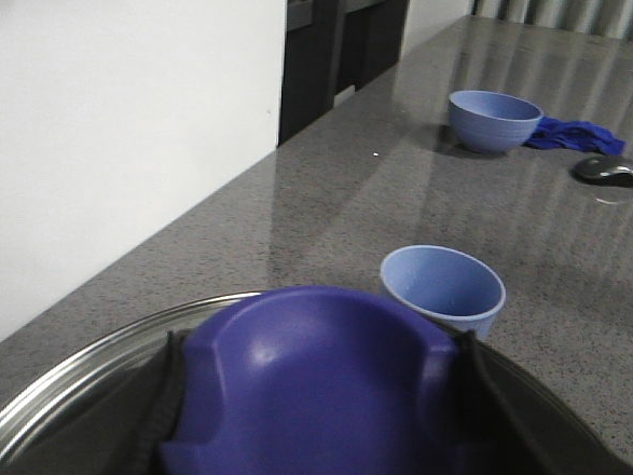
Behind the spot at pixel (495,362), at a greater camera distance, sits the spot at pixel (605,242), by 54.6 cm.
Relative to the camera, the spot at pixel (102,277) sits at a depth of 48.3 cm.
The range from the camera to the spot at pixel (493,259) is 58.2 cm.
The photo places the spot at pixel (563,173) at a depth of 81.2 cm.
The estimated depth of the spot at pixel (135,302) from the camera is 45.9 cm.
From where the picture was taken, the spot at pixel (565,175) is about 80.4 cm away.
